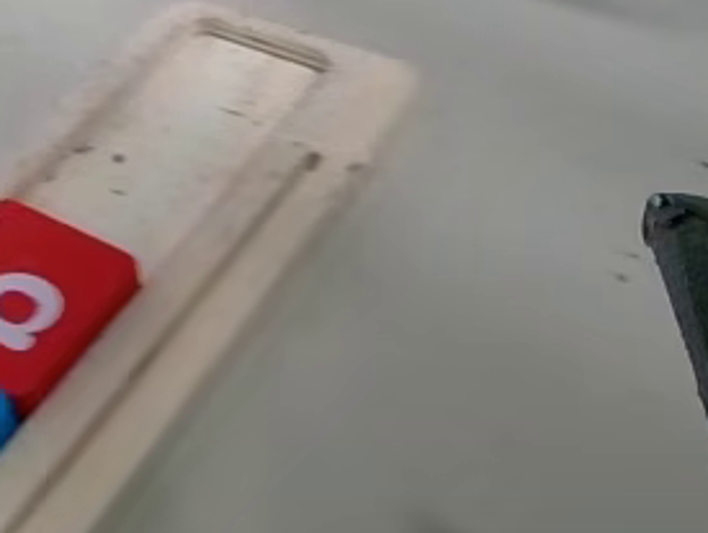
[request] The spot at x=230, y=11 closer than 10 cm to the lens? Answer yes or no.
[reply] No
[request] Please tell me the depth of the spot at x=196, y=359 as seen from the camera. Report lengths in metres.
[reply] Approx. 0.153 m
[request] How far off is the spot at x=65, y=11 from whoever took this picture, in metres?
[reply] Approx. 0.217 m
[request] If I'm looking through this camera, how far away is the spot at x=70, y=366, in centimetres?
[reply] Approx. 14.8 cm
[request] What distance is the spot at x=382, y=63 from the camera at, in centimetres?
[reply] Approx. 20.5 cm
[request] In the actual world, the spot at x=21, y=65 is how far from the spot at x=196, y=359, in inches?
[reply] Approx. 3.5 in
